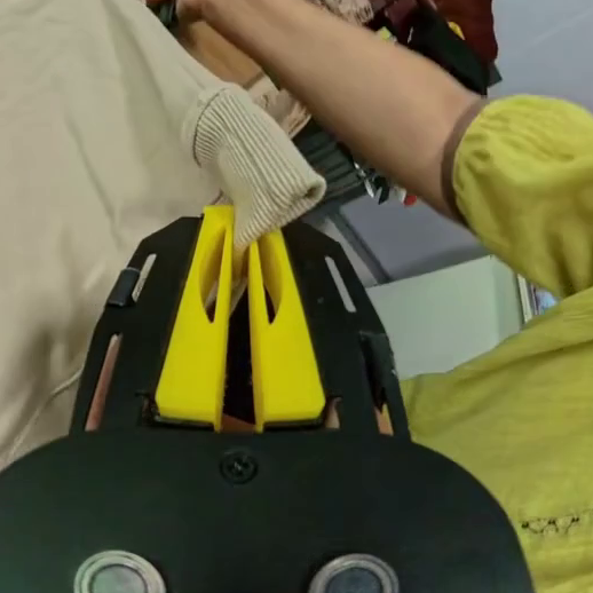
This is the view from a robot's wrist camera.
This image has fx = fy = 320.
### How far is the spot at [8, 52] from where the picture was taken (centimetres)?
Around 20.6 cm

### In this picture, how far from the camera is the spot at [49, 299] (centimetres)?
Around 25.5 cm

### Is the spot at [50, 132] less than 60 cm from the camera? (yes/no)
Yes

